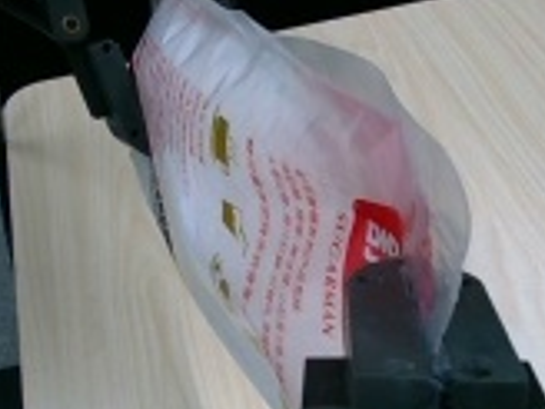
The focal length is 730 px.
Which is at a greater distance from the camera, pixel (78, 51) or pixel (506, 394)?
pixel (78, 51)
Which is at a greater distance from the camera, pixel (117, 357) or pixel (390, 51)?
pixel (390, 51)
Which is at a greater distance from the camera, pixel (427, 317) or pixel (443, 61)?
pixel (443, 61)
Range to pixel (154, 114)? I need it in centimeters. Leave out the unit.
20.5
